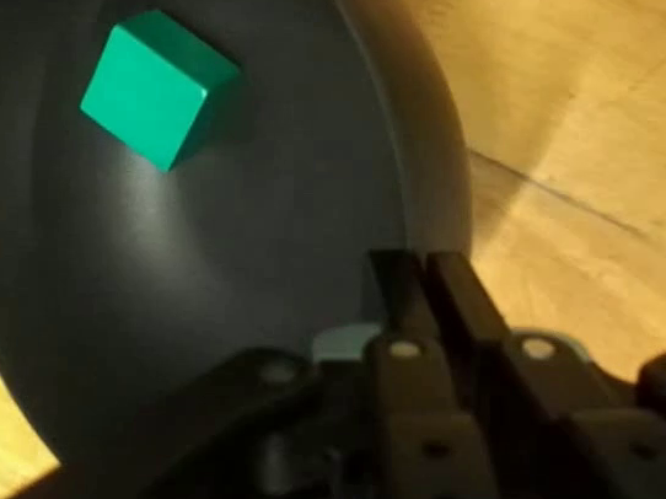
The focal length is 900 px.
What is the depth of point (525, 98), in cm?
28.0
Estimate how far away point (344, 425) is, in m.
0.12
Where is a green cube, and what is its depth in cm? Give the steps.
Pixel: (164, 76)
Opposite edges: (118, 138), (193, 34)
Apparent size = sqrt((193 - 118)**2 + (138 - 34)**2) = 128 px
Actual size ~ 3.5 cm
Distance from the camera = focal length * actual size / apparent size = 900 * 3.5 / 128 = 24.6 cm
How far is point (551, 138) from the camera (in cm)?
28.3
